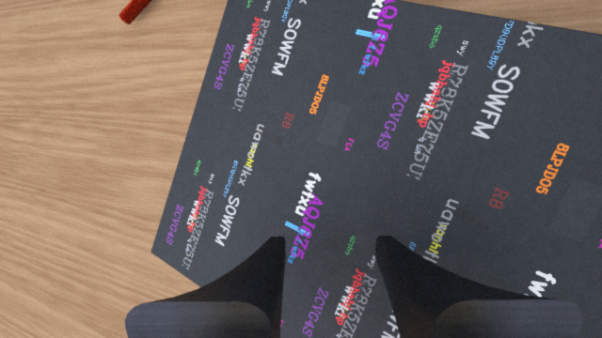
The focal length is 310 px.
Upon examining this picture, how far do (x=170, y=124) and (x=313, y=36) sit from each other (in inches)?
4.17

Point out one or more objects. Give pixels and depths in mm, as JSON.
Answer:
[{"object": "book", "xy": [392, 156], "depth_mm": 123}]

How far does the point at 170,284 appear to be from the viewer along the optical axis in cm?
18.9

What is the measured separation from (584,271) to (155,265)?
20.8 centimetres

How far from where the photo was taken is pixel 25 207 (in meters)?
0.252

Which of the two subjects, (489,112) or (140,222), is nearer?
(489,112)

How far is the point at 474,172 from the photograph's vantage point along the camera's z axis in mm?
111

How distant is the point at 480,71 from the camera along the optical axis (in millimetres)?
111

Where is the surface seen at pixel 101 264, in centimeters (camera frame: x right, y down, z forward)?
(-14.0, 6.7, 21.5)

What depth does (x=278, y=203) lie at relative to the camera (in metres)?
0.143

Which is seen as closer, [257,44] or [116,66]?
[257,44]

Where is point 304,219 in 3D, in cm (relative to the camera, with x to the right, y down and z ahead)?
(0.1, 2.3, 13.8)

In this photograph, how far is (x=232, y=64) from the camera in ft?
0.505

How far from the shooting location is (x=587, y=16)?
0.110 m

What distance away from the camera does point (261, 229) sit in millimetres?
146

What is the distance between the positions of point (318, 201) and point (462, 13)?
9.1 centimetres

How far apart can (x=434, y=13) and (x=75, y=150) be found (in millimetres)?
247

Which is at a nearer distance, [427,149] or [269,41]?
[427,149]
